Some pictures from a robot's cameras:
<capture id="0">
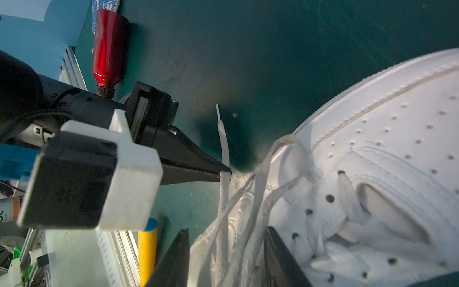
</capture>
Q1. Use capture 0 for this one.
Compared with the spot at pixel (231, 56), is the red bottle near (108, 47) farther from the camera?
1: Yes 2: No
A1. 1

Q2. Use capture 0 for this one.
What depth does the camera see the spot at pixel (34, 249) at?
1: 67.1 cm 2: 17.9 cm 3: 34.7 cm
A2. 1

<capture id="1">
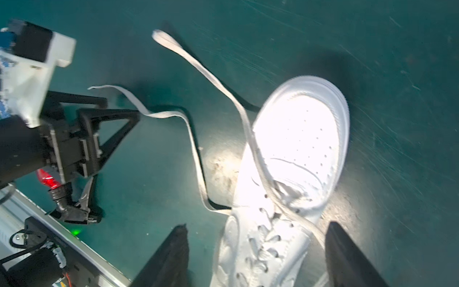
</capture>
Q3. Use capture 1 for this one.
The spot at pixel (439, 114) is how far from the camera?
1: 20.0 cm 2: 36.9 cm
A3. 1

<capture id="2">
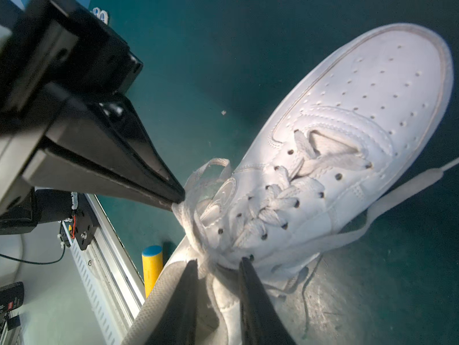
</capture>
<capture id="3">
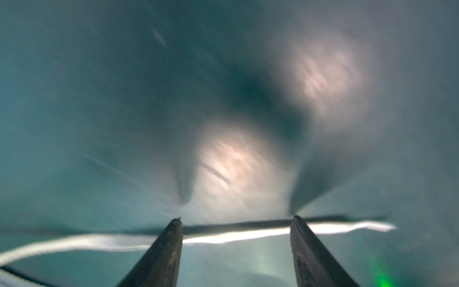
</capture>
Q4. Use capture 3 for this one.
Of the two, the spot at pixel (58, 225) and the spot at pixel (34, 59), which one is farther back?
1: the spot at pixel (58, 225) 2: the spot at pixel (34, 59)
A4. 1

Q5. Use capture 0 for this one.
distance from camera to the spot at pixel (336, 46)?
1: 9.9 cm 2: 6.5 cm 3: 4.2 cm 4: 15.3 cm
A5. 4

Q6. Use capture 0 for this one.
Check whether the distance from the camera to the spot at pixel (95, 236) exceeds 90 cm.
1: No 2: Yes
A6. 1

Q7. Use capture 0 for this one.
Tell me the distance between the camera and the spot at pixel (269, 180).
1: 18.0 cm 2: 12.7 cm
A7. 2

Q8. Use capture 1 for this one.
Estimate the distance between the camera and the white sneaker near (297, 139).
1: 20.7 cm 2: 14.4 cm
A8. 1

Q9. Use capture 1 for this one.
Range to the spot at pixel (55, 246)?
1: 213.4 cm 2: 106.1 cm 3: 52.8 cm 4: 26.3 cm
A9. 3

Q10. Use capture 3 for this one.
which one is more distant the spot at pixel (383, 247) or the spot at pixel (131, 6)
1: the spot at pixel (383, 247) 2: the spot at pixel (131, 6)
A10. 1

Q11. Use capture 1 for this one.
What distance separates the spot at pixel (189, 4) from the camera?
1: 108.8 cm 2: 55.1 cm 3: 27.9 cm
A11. 3

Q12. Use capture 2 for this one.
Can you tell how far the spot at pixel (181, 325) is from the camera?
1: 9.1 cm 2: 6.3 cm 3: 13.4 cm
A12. 2

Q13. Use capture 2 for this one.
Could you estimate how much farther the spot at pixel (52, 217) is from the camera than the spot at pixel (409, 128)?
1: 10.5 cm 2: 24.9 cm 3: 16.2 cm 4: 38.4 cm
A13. 2

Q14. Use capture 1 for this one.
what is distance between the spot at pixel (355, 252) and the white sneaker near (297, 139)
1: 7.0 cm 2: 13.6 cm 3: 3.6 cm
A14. 2

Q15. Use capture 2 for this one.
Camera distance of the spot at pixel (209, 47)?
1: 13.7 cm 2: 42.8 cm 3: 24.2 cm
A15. 3

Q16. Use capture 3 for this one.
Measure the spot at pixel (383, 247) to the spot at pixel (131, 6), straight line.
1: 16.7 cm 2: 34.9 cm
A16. 1

